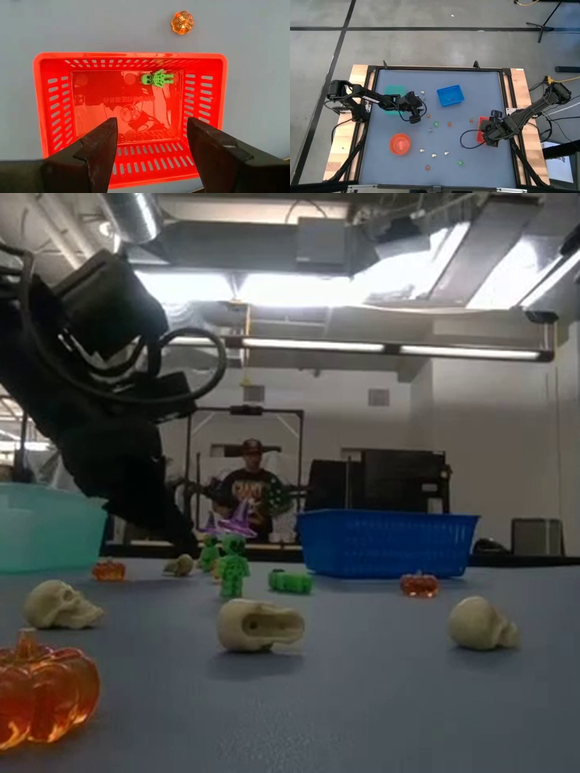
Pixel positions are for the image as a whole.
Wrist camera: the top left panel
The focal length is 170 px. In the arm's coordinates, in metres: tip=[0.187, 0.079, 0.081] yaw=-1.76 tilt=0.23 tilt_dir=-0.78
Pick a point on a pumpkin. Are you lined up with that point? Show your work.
Pumpkin: at (181, 23)
Where the gripper would land: (137, 99)
Error right in the image ≈ 0.048 m
Error up in the image ≈ 0.083 m
Image right, in the arm's axes = (cos(yaw), sin(yaw)) = (cos(-1.76), sin(-1.76)) = (-0.188, -0.982)
Image up, in the arm's axes = (-sin(yaw), cos(yaw)) = (0.982, -0.188)
Move = error right * image right + error up * image up = 0.048 * (-0.188, -0.982) + 0.083 * (0.982, -0.188) = (0.072, -0.063) m
New position = tip + move = (0.187, 0.079) + (0.072, -0.063) = (0.259, 0.016) m
Distance to move = sqrt(0.072^2 + (-0.063)^2) = 0.096 m
Lined up (within 0.02 m)? 0.096 >= 0.02, so no
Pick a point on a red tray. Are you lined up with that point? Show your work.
Red tray: at (52, 102)
Where the gripper would land: (137, 99)
Error right in the image ≈ -0.074 m
Error up in the image ≈ 0.008 m
Image right, in the arm's axes = (cos(yaw), sin(yaw)) = (cos(-1.76), sin(-1.76)) = (-0.188, -0.982)
Image up, in the arm's axes = (-sin(yaw), cos(yaw)) = (0.982, -0.188)
Move = error right * image right + error up * image up = -0.074 * (-0.188, -0.982) + 0.008 * (0.982, -0.188) = (0.022, 0.071) m
New position = tip + move = (0.187, 0.079) + (0.022, 0.071) = (0.209, 0.150) m
Distance to move = sqrt(0.022^2 + 0.071^2) = 0.074 m
Lined up (within 0.02 m)? 0.074 >= 0.02, so no
